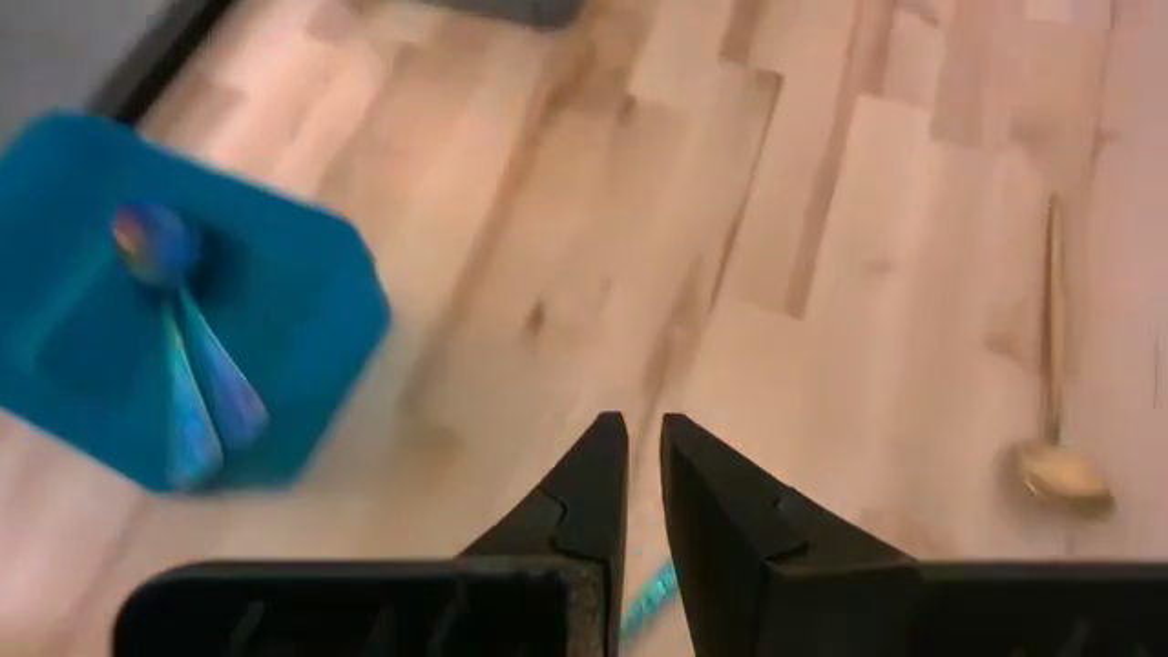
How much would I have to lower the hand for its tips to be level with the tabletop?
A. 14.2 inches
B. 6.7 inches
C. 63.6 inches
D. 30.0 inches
B

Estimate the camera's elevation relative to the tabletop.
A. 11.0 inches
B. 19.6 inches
A

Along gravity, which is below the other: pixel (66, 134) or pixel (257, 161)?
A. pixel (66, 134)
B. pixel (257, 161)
B

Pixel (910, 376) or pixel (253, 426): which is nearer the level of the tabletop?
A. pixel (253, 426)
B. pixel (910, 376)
B

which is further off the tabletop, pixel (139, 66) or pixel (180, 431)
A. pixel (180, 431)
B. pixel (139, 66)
A

